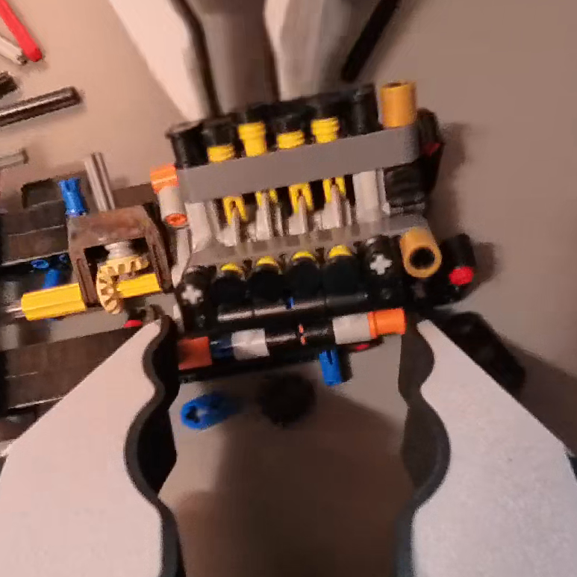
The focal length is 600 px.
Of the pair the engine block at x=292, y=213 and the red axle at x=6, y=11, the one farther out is the red axle.
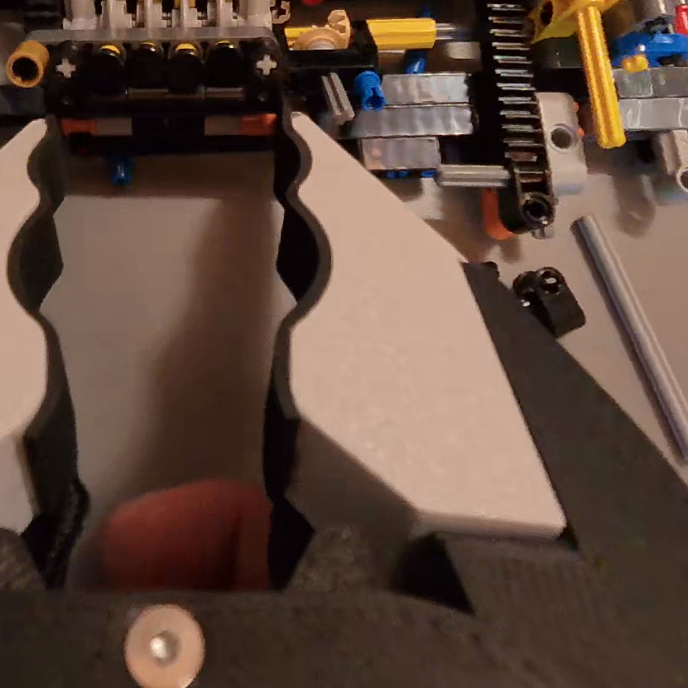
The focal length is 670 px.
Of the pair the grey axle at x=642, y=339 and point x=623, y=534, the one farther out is the grey axle at x=642, y=339.
